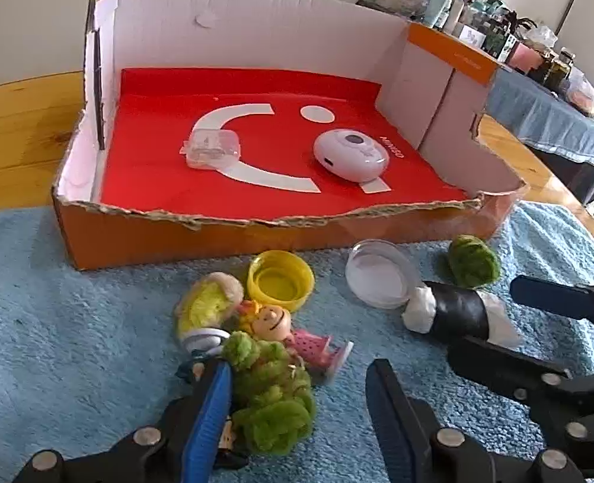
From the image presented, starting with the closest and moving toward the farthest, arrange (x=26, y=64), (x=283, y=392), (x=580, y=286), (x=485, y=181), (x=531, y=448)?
(x=283, y=392) → (x=531, y=448) → (x=580, y=286) → (x=485, y=181) → (x=26, y=64)

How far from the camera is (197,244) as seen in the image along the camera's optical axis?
0.525ft

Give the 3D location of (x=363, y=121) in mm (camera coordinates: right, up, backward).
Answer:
(63, 117, -337)

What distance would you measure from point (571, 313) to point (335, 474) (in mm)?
167

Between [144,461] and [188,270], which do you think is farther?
[188,270]

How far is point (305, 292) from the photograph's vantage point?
16.7 cm

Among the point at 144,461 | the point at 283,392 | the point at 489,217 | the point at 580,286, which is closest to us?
the point at 144,461

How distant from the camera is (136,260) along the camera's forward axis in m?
0.160

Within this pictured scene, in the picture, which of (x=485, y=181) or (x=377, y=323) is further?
(x=485, y=181)

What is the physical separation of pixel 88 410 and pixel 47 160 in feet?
0.636

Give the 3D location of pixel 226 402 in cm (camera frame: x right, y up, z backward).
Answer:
(-2.2, -4.9, -10.2)

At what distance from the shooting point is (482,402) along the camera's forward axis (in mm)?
153

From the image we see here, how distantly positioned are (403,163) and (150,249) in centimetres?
21.7

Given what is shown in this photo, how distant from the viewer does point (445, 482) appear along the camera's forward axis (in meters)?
0.060

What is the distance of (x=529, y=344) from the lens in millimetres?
187

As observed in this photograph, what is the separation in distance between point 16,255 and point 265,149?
182 millimetres

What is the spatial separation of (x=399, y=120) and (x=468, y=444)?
33.3 centimetres

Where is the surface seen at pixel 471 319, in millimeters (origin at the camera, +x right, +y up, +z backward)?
(89, -38, -167)

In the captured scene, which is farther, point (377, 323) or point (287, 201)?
point (287, 201)

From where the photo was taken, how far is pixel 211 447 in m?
0.083

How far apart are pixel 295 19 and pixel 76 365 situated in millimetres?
315

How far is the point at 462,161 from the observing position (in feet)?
0.908

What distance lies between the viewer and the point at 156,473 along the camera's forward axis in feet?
0.207
